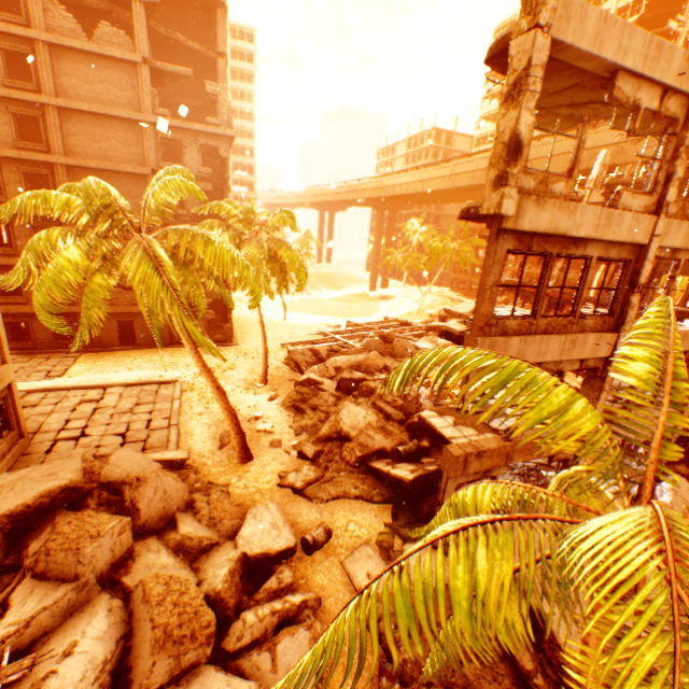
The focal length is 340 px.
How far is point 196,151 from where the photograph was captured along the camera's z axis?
2370 centimetres

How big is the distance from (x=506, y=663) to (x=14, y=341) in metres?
31.2

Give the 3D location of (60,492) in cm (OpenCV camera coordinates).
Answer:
(-701, 366, 851)

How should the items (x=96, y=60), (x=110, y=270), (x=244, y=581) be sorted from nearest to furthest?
(x=244, y=581) → (x=110, y=270) → (x=96, y=60)

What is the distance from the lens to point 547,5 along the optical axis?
5.80 metres

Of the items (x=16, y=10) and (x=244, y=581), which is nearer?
(x=244, y=581)

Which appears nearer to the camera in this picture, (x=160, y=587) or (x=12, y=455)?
(x=160, y=587)

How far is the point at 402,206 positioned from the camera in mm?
68438

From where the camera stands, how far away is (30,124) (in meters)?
25.1

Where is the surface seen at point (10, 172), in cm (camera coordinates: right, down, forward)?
(-2007, -1031, 2069)

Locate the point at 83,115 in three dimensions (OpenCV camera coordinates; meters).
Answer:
(-15.99, -14.01, 21.09)

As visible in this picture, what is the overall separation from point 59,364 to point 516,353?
2668 cm

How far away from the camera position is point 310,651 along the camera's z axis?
115 inches

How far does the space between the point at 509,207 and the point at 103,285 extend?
1191cm

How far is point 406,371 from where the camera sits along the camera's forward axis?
334 cm

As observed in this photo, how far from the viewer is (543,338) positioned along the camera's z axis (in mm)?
8375

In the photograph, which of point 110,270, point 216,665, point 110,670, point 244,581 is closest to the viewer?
point 110,670

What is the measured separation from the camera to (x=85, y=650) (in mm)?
5992

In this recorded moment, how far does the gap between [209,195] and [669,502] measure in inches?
1491

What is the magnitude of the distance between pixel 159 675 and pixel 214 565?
270cm

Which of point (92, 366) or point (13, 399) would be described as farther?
point (92, 366)

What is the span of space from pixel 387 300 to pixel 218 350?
59140 mm

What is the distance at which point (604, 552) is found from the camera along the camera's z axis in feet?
6.87
